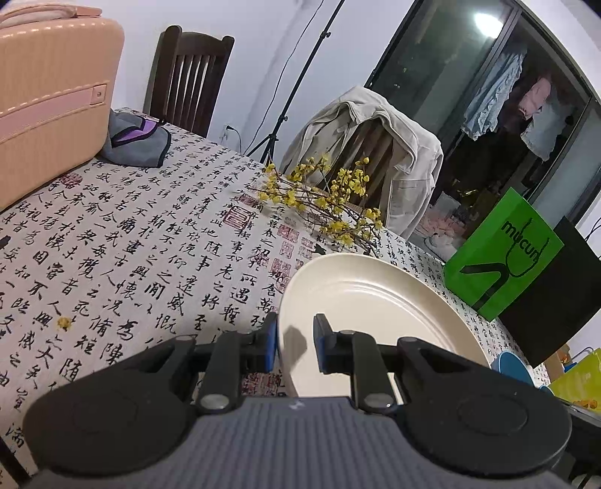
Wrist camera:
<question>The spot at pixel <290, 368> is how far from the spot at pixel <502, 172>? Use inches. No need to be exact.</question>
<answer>approximately 166 inches</answer>
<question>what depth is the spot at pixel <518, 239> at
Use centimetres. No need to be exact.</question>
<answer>approximately 47 centimetres</answer>
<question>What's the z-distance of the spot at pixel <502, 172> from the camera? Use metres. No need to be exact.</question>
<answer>approximately 3.02 metres</answer>
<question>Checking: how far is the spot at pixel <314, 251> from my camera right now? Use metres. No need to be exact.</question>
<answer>approximately 0.46 metres</answer>
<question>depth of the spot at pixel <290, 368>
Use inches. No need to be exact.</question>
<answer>approximately 5 inches</answer>
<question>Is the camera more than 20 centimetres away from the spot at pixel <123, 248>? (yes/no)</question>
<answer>yes</answer>
